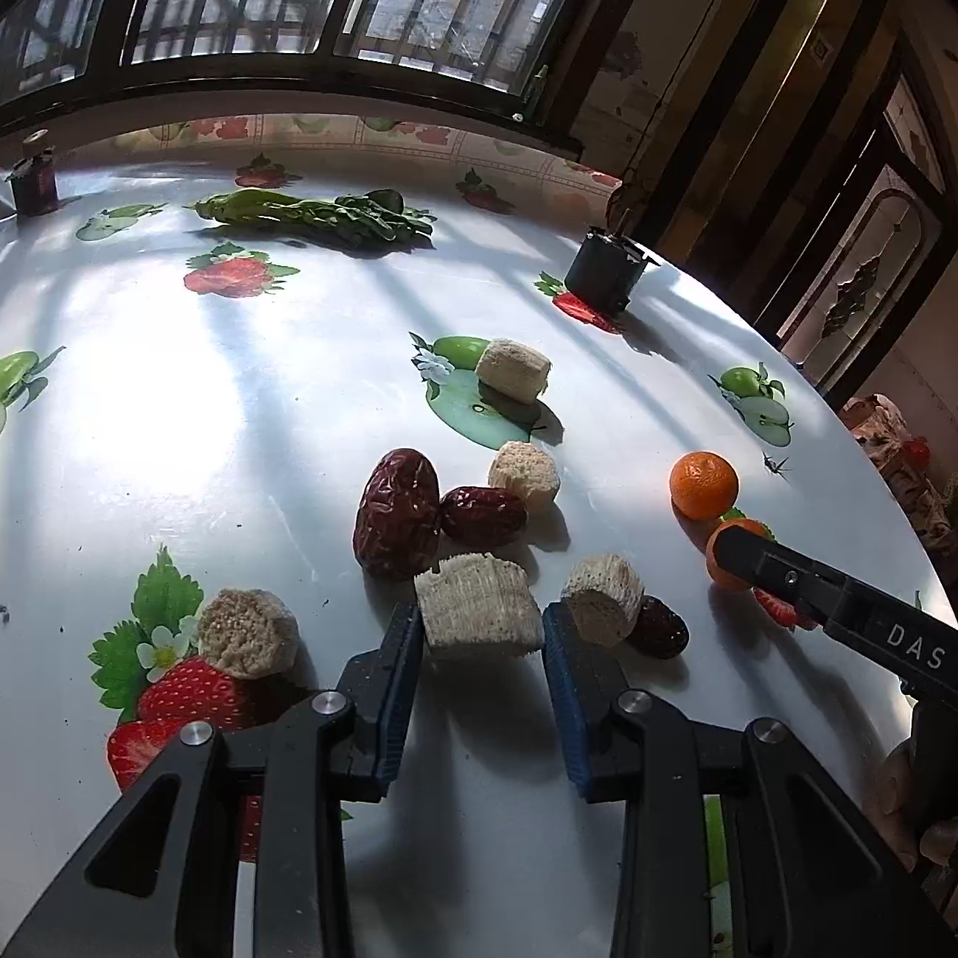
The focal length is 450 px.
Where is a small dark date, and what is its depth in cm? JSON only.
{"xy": [396, 530], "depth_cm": 12.5}
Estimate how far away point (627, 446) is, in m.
0.233
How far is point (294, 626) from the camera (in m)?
0.112
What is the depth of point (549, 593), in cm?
15.8
